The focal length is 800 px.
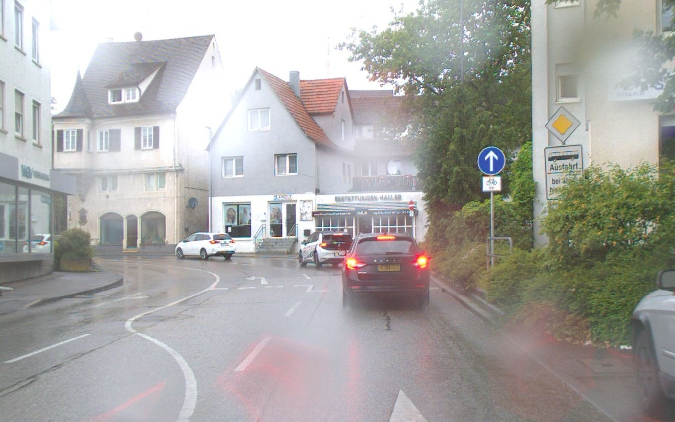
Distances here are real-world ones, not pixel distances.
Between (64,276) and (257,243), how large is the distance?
23.0 m

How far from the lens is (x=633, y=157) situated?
49.2 feet

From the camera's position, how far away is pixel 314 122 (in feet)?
184

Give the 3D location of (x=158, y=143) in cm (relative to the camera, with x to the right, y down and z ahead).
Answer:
(-1236, -446, 5584)

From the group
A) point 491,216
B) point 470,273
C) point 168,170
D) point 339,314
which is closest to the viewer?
point 339,314

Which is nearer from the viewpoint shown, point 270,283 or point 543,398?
point 543,398

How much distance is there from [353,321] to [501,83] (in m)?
23.7

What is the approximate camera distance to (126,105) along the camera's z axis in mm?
57972

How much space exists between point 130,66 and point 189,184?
36.4 feet

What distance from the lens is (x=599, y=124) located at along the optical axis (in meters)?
15.3

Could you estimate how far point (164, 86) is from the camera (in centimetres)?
5815

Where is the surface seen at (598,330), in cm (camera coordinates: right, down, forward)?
(352, 154, 1061)

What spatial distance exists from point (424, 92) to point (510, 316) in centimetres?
2503

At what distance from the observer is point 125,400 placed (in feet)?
25.4

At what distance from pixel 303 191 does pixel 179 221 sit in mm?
9458

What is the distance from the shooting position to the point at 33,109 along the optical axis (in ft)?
92.6

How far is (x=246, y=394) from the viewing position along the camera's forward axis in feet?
25.4

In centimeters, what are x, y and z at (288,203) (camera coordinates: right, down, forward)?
(-316, -47, 5220)

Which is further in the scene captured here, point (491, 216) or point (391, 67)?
point (391, 67)

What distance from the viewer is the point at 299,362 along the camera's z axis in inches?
377

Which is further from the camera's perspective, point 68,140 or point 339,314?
point 68,140

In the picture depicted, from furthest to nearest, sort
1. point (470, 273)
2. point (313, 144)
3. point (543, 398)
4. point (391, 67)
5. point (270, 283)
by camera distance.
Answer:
point (313, 144), point (391, 67), point (270, 283), point (470, 273), point (543, 398)

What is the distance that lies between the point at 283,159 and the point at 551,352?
43.1 m
